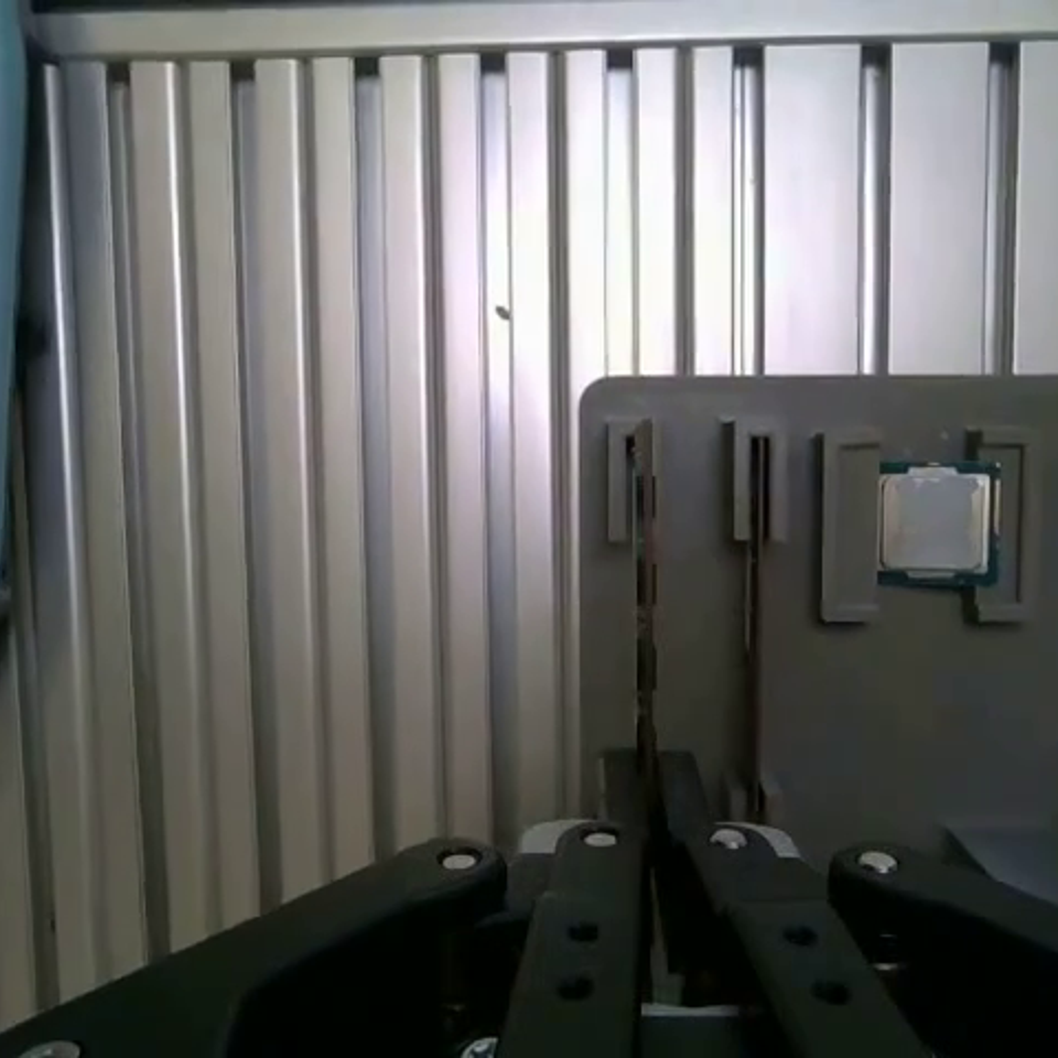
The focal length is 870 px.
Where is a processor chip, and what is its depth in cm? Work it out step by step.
Position in the image: (940, 516)
Opposite edges: (938, 463), (938, 585)
Size in pixels = 585 - 463 = 122 px
Actual size ≈ 3.6 cm
Depth = focal length × actual size / size in pixels = 870 × 3.6 / 122 = 25.7 cm
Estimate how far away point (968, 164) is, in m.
0.27
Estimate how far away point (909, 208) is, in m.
0.27
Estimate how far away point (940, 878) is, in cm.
10.3
